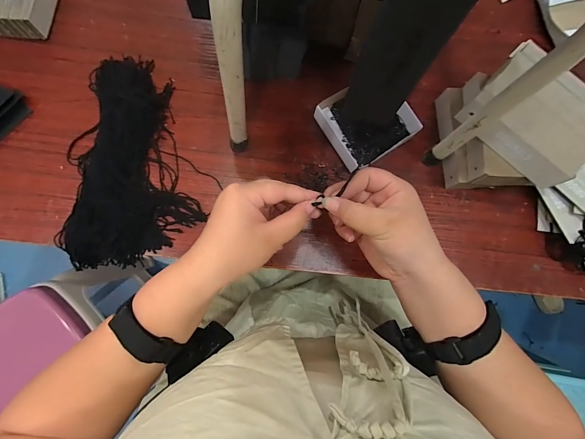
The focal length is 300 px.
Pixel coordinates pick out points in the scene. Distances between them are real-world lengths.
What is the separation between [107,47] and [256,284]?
40.6 cm

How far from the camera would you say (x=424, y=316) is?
275 mm

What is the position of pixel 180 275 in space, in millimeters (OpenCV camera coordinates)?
(-93, 46, 244)

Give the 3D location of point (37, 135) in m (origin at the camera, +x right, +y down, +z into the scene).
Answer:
(-0.318, -0.105, 0.370)

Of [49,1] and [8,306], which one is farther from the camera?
[8,306]

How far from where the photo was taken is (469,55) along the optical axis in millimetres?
428

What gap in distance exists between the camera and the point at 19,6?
36.1 cm

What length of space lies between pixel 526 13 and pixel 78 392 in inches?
28.86

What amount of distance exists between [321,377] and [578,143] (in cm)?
35.8

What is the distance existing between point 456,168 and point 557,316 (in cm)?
123.3

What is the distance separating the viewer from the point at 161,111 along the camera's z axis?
378 millimetres

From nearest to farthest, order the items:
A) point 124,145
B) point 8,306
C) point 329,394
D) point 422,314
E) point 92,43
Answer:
point 329,394, point 422,314, point 124,145, point 92,43, point 8,306

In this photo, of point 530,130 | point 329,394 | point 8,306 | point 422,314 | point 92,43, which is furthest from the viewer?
point 8,306

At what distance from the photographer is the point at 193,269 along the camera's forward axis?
243mm

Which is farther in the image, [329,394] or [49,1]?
[49,1]

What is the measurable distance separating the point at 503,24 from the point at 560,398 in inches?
19.56

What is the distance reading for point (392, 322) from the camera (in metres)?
0.314

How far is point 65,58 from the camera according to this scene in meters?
0.385

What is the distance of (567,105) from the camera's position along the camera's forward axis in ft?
1.061

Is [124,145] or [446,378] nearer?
[446,378]

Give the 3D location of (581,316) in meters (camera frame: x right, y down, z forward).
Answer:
(1.097, 0.367, 1.125)

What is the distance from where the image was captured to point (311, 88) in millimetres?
391

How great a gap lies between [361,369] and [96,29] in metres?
0.515
